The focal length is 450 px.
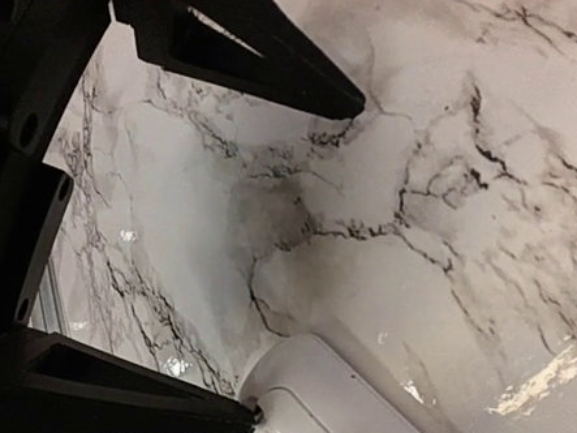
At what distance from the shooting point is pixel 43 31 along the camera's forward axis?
0.08 meters

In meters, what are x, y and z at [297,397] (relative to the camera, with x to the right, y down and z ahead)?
(0.002, 0.046, 0.109)

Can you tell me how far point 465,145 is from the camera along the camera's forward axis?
0.369 ft

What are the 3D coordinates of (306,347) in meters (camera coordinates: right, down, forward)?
(0.005, 0.037, 0.123)

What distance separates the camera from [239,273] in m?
0.16

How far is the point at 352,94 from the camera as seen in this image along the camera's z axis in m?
0.12

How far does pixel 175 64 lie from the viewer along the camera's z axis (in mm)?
139

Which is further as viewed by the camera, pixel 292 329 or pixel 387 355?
pixel 292 329

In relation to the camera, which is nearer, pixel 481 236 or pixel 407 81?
pixel 481 236

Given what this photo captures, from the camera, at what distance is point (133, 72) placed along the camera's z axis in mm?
262

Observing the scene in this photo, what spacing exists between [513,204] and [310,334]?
2.70 inches

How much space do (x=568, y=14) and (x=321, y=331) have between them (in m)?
0.12

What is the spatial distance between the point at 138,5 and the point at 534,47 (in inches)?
4.25

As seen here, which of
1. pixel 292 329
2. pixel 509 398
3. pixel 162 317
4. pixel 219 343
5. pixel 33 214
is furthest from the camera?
pixel 162 317

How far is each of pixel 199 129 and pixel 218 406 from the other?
0.13m

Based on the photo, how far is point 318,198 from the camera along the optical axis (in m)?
0.14

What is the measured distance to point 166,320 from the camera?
0.19 metres

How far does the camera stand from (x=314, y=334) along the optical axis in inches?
5.29

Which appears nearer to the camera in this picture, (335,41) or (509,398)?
(509,398)

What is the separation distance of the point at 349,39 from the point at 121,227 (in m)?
0.15

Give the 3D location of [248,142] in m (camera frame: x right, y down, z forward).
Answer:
(-0.016, -0.028, 0.172)

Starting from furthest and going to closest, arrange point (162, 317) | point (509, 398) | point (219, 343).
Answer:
point (162, 317), point (219, 343), point (509, 398)
